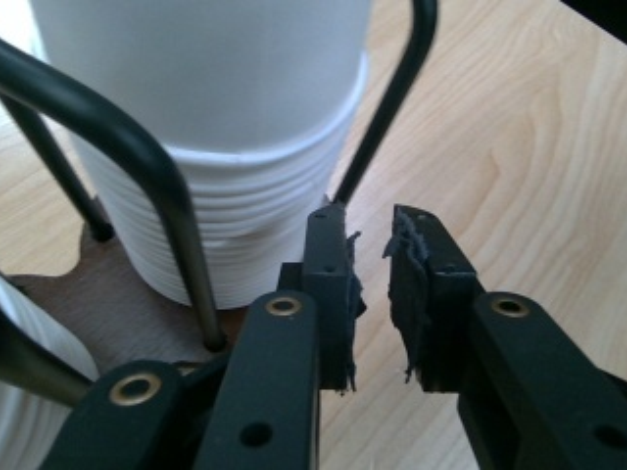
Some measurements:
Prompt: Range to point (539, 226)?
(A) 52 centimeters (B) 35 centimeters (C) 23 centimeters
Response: C

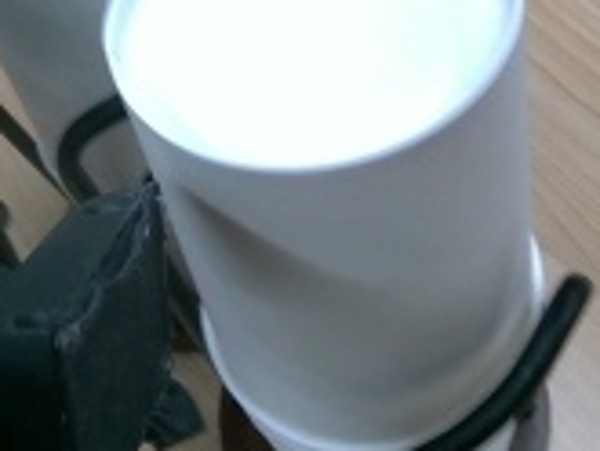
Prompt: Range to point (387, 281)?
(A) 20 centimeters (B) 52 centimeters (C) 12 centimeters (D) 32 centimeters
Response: C

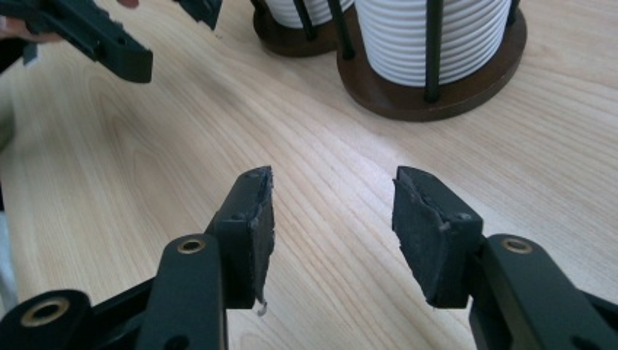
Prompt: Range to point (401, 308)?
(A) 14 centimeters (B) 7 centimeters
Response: A

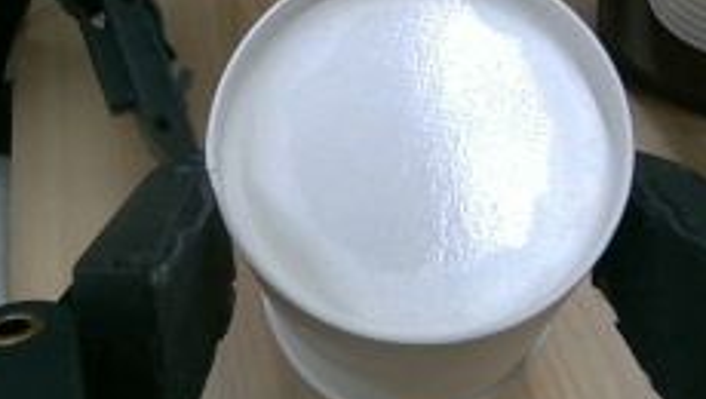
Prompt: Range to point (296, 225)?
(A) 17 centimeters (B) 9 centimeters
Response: B

